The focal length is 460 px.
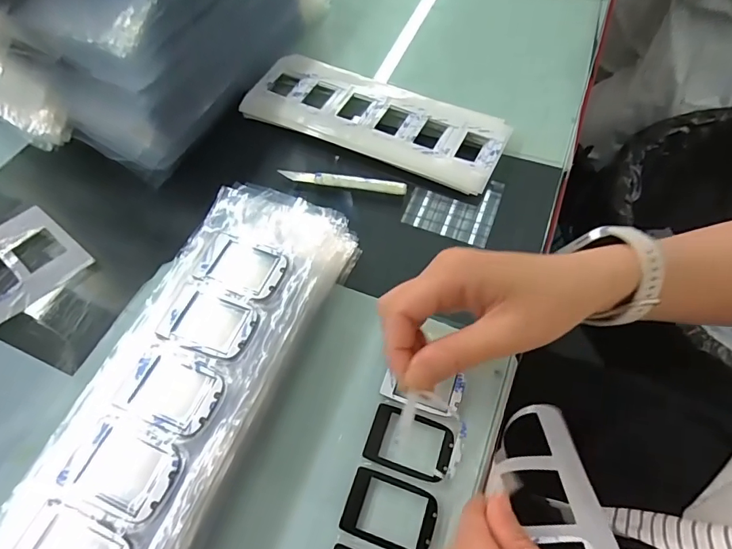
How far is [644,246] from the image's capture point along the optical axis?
0.268 meters

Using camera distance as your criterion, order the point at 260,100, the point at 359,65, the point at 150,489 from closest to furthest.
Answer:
the point at 150,489 < the point at 260,100 < the point at 359,65

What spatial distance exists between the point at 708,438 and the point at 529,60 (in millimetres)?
522

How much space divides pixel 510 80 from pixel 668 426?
0.518m

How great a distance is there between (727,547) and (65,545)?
0.998 ft

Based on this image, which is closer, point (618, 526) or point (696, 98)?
point (618, 526)

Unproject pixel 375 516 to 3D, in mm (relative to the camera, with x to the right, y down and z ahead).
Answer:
(5, 139, 264)

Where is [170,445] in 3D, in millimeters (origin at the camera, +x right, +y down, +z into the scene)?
(-98, 85, 230)

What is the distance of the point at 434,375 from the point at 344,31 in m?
0.473

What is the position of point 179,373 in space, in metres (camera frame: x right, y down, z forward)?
(-0.101, 0.053, 0.249)

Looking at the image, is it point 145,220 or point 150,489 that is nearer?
point 150,489

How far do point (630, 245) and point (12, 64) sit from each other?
0.483 metres

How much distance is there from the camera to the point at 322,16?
1.756ft

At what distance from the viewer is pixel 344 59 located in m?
0.571

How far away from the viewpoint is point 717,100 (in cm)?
79.0

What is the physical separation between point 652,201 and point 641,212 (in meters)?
0.029

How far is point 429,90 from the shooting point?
2.430 feet

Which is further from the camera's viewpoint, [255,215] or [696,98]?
[696,98]

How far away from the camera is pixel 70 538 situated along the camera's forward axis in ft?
0.683

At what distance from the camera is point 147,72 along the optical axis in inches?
13.32

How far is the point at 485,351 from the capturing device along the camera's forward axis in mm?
233

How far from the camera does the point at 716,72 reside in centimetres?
81.0

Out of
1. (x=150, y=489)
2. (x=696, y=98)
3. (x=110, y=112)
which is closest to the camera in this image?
(x=150, y=489)
